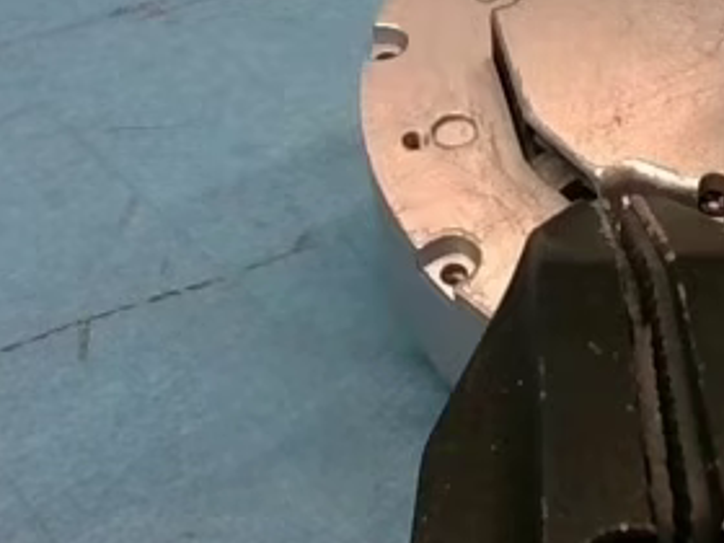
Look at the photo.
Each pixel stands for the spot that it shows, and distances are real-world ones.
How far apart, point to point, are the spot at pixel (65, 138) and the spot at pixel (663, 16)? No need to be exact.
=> It's about 4 inches.
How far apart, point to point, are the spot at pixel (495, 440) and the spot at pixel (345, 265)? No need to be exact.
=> It's about 4 inches.
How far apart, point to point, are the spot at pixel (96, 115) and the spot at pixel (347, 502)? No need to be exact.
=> It's about 4 inches.
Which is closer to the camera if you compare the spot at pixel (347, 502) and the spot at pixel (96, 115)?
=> The spot at pixel (347, 502) sits closer.
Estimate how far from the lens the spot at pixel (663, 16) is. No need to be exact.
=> That's 5 inches.
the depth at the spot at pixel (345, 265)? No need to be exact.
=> It's about 6 inches away.
